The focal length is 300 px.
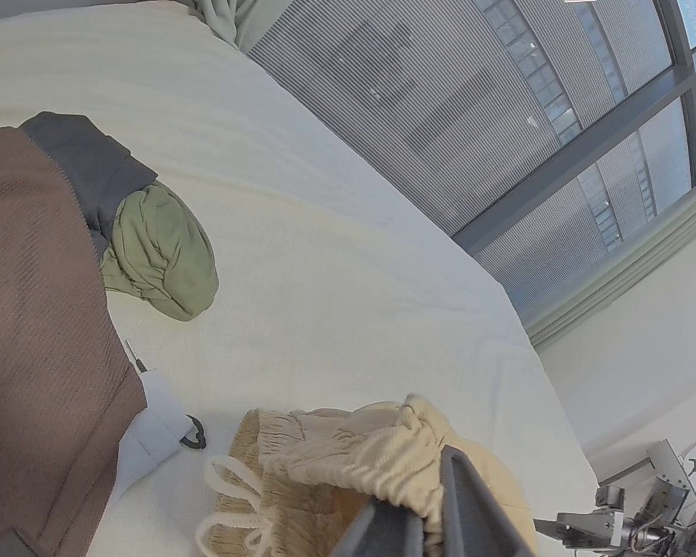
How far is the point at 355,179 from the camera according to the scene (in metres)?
0.86

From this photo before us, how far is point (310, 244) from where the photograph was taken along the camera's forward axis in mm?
489

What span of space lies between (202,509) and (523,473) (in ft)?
1.89

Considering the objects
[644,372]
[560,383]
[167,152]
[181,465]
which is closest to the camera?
[181,465]

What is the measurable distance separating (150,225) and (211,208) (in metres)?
0.13

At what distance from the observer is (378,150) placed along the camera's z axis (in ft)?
4.13

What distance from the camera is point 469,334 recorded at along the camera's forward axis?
73.5 centimetres

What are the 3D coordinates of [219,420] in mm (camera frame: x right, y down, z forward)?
(-110, 113, 233)

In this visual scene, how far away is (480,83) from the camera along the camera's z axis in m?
1.04

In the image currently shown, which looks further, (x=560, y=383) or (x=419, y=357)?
(x=560, y=383)

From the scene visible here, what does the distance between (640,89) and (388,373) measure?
5.967 feet

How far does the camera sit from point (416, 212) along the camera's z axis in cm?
115.5

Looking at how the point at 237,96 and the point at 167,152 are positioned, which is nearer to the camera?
the point at 167,152

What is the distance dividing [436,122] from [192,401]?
51.24 inches

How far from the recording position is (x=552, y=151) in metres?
1.21

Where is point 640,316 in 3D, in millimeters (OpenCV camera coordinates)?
(1896, 242, 1378)

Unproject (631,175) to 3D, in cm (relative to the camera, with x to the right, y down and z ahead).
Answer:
(152.5, -61.3, 115.6)

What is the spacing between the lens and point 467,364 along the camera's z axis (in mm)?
609

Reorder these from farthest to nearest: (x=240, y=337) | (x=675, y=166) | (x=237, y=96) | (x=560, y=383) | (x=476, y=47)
1. (x=560, y=383)
2. (x=675, y=166)
3. (x=476, y=47)
4. (x=237, y=96)
5. (x=240, y=337)

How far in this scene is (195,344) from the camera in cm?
26.4

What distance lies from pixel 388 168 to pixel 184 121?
1010mm

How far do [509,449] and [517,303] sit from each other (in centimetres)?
152.0

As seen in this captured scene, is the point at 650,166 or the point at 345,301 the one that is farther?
the point at 650,166
